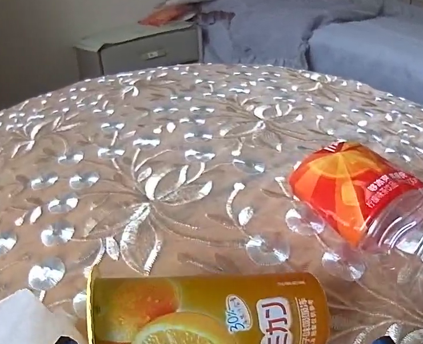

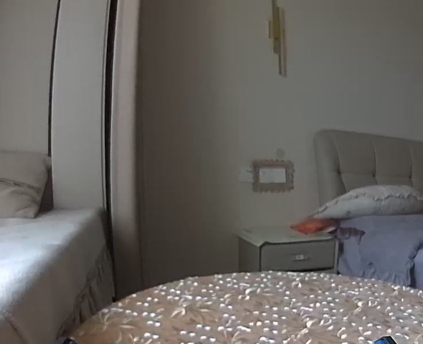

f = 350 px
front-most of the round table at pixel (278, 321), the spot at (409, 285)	the round table at pixel (278, 321)
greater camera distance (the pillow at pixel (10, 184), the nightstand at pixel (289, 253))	the nightstand
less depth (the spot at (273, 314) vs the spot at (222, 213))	the spot at (273, 314)
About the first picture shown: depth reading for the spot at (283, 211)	21.9 cm
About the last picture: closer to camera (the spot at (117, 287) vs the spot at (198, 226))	the spot at (117, 287)
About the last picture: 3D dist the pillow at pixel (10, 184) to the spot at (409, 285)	171.3 cm
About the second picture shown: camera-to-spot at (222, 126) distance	205.8 cm
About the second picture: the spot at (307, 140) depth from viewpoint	217.3 cm
